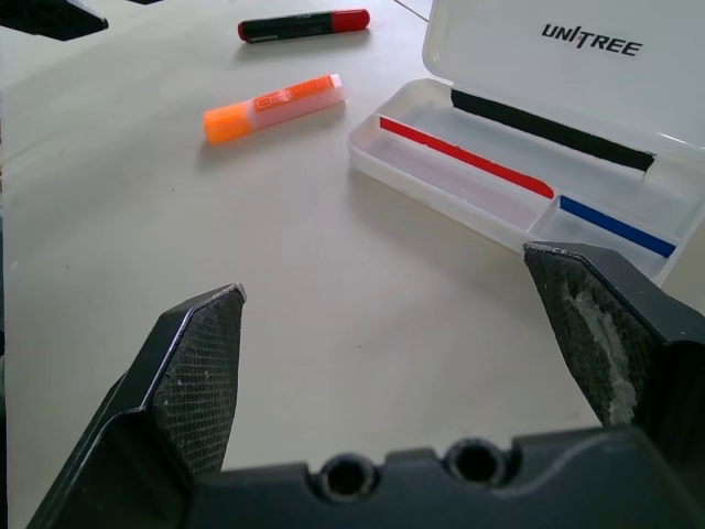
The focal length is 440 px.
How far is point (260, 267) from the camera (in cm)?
25.6
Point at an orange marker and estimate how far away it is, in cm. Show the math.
Position in the image: (277, 105)
Opposite edges: (203, 130), (341, 88)
Size in pixels = √((341 - 203)² + (130 - 88)²) = 144 px
Physical size ≈ 10.9 cm
Depth = focal length · physical size / size in pixels = 440 · 10.9 / 144 = 33.3 cm
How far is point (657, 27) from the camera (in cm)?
20.7
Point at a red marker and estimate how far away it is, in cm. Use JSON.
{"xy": [303, 23], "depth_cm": 39.2}
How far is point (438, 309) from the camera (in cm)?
22.6
